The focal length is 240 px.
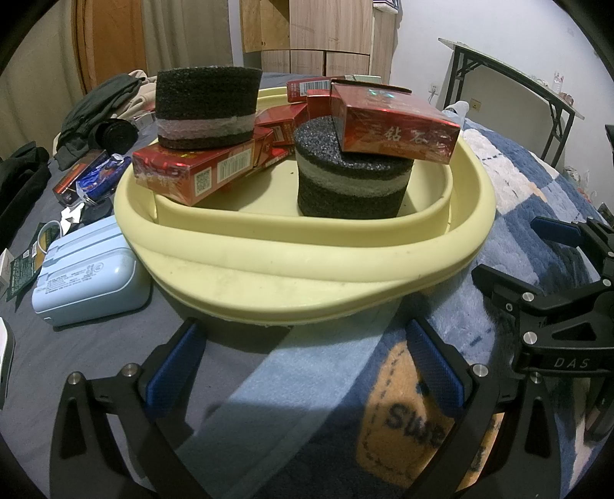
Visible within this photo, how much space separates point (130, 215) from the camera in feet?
0.320

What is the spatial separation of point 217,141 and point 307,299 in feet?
0.330

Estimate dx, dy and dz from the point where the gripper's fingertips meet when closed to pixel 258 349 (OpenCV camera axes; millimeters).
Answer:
(-20, 10, -31)

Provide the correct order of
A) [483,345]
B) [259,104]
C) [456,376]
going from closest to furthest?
[456,376]
[483,345]
[259,104]

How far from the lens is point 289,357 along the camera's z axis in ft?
0.299

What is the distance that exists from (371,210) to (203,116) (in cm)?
10.0

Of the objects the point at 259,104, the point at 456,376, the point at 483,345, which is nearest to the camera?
the point at 456,376

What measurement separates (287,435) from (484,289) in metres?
0.126

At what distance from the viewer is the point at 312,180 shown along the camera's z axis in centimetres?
11.3

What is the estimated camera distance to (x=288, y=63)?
146.2cm

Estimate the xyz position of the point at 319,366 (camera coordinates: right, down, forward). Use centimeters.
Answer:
(0.6, 4.8, 8.9)

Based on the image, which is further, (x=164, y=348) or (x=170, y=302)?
(x=170, y=302)

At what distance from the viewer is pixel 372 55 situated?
45.82 inches

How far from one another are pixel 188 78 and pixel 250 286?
0.106m

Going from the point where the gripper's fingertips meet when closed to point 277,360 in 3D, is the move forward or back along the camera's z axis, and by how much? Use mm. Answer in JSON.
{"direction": "back", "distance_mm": 40}

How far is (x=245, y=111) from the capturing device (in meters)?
0.117

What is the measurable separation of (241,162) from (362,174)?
0.257 feet

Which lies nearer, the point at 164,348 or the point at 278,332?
the point at 164,348

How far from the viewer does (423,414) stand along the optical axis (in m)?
0.073

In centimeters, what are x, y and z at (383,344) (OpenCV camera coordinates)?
(3.6, 4.2, 9.6)

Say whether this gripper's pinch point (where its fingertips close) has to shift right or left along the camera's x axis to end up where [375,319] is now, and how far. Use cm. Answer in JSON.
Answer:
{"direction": "right", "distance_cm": 3.3}

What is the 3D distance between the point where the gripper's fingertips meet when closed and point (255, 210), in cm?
7.0

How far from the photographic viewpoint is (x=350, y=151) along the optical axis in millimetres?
96

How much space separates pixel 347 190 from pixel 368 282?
0.049 m

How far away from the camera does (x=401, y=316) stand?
0.106 metres

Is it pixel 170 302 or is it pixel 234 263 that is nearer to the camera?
pixel 234 263

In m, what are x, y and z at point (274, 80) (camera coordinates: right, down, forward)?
(-0.054, -0.305, 0.345)
